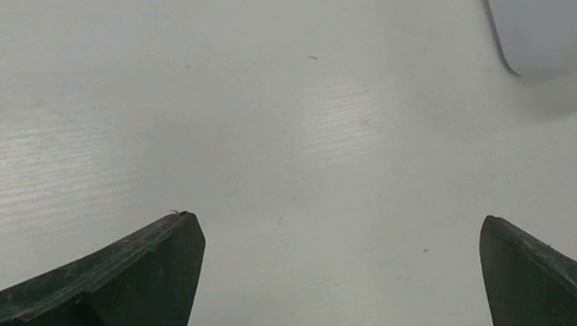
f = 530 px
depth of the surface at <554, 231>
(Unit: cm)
46.9 centimeters
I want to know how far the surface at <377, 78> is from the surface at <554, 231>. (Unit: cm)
23.2 centimeters
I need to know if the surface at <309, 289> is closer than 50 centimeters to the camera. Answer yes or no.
yes
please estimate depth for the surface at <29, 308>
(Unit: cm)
8.8 centimeters
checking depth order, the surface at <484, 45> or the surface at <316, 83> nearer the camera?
the surface at <316, 83>
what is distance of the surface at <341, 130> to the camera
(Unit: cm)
38.2 centimeters
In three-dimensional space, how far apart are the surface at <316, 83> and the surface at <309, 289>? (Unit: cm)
14.3 centimeters
